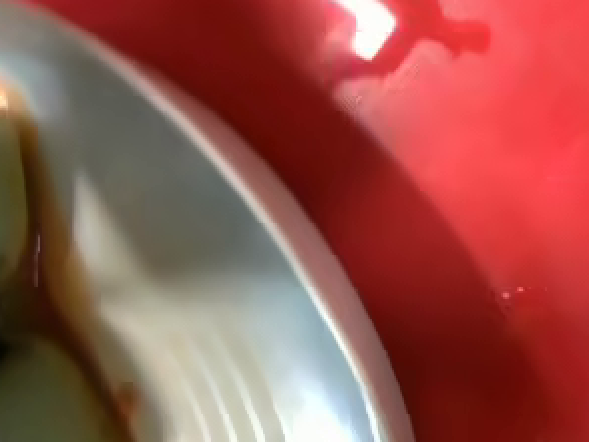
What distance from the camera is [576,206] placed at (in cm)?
8.1

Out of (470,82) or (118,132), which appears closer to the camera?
(470,82)

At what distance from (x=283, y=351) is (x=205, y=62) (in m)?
0.05

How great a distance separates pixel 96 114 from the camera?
0.396 feet

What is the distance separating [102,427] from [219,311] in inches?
1.68

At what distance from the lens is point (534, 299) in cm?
8.7

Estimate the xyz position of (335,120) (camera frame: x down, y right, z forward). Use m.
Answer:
(-0.015, 0.007, 0.101)

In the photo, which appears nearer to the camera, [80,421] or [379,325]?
[379,325]

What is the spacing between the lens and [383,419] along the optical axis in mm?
89

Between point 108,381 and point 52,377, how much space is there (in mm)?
11

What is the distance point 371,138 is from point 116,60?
0.04 meters

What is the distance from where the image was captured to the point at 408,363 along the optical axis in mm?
102

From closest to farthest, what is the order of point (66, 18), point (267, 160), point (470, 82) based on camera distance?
1. point (470, 82)
2. point (267, 160)
3. point (66, 18)

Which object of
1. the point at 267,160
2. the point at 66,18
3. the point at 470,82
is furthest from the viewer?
the point at 66,18

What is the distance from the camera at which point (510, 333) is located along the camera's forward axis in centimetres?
9.0

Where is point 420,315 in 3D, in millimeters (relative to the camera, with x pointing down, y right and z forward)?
(15, 20, 99)

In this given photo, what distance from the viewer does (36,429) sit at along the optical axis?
135mm

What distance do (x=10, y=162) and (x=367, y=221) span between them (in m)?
0.07

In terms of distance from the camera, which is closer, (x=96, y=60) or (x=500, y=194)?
(x=500, y=194)

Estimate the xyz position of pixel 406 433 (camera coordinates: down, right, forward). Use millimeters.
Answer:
(31, 17, 92)

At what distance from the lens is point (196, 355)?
120 millimetres

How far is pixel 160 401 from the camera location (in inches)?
5.08
